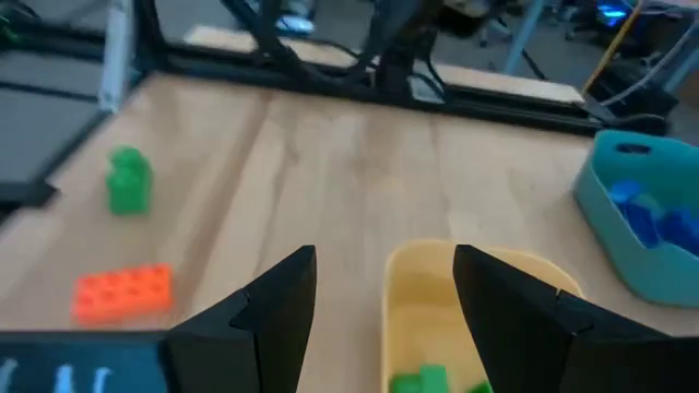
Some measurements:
Prompt: Roughly how far is the green block located at (x=129, y=179) from the orange block located at (x=121, y=294) in the actual scene? In centimetres, please.
Response: Close to 11.0 cm.

Prompt: In terms of depth, which comes first from the camera: the green block located at (x=129, y=179) or the orange block located at (x=121, y=294)?
Response: The orange block is the nearer one.

Prompt: Give me the range from the camera to the surface at (x=502, y=190). In centimetres, please.
Response: About 43.1 cm.

Prompt: Report the depth value at the surface at (x=599, y=278). In centimetres, please.
Response: 35.4 cm.

Prompt: What's the camera's distance to the surface at (x=271, y=166)? In centimetres, please.
Response: I'd estimate 40.4 cm.

Prompt: How much is the distance from the surface at (x=555, y=47) to the surface at (x=271, y=166)? In centimetres, please.
Response: About 368.0 cm apart.

Prompt: How far off is the surface at (x=522, y=221) from whoever took this picture? In centimetres, please.
Response: 39.9 cm from the camera.

Prompt: For this image, is the surface at (x=285, y=116) less than 20 cm away from the camera?
Response: No

